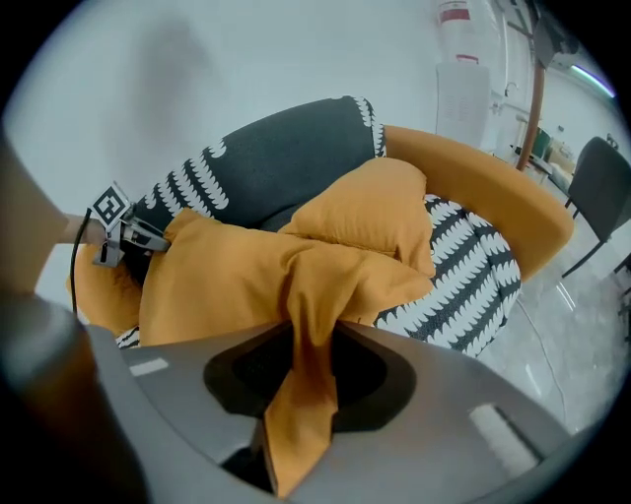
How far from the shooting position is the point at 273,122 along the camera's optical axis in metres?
0.33

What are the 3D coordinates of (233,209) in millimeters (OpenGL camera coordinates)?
(-234, 115, -384)

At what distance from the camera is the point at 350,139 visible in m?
0.39

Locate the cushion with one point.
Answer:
[307,395]

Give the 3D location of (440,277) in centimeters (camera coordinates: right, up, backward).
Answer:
(22.6, -5.0, -22.1)

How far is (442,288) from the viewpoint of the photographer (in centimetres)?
21.0

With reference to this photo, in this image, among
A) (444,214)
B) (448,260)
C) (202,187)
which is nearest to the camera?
(448,260)

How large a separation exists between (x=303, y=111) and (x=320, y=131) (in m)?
0.08

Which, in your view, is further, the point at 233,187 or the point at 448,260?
the point at 233,187

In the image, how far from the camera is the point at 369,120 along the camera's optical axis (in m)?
0.37

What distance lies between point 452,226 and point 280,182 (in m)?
0.44

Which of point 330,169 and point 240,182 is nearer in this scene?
point 240,182

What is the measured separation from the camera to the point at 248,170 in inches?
13.91

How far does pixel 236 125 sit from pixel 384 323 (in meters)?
0.58

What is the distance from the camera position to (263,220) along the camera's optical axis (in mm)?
430

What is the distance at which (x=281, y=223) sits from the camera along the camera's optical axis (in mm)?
416

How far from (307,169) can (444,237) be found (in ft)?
1.26

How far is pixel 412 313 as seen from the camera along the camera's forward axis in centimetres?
19.9
